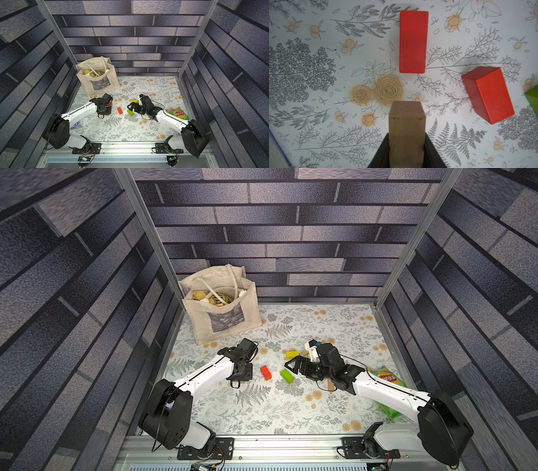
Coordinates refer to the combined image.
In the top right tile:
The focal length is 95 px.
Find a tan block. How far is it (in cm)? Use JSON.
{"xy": [407, 116], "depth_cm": 6.9}
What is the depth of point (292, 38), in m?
0.126
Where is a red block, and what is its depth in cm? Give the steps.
Location: (413, 42)
Endpoints: (399, 41), (426, 42)
Apparent size = √((426 − 399)² + (42 − 41)²) = 27 px
Actual size ≈ 2.8 cm
Depth = focal length × actual size ÷ apparent size = 95 × 2.8 ÷ 27 = 9.9 cm
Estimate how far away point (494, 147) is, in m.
0.153
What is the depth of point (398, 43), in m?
0.125
